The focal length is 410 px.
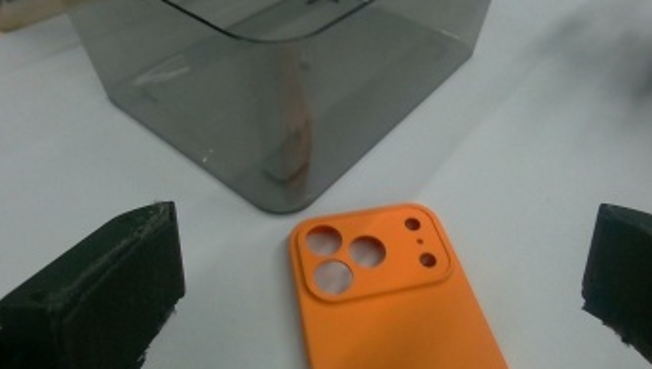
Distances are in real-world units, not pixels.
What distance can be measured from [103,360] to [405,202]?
160mm

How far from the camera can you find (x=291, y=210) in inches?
8.17

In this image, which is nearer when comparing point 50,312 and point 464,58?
point 50,312

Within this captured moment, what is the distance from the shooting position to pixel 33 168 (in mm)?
226

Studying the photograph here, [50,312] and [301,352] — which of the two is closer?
[50,312]

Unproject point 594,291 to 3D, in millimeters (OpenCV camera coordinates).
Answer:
(55, 22, 81)

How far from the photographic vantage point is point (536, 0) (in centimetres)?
38.1

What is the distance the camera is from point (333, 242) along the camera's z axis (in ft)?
0.629

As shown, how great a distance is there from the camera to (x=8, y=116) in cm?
25.1

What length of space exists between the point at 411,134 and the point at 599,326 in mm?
140

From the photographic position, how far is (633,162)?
0.244m

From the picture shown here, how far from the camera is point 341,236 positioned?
0.617 feet

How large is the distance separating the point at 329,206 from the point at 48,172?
0.495ft

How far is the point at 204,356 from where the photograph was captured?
165 millimetres

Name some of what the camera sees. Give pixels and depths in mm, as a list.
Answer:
- case (398, 328): 161 mm

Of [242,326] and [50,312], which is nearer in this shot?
[50,312]

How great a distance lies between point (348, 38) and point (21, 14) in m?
0.271

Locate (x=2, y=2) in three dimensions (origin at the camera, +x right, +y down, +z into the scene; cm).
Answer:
(-21.0, -11.8, 27.7)
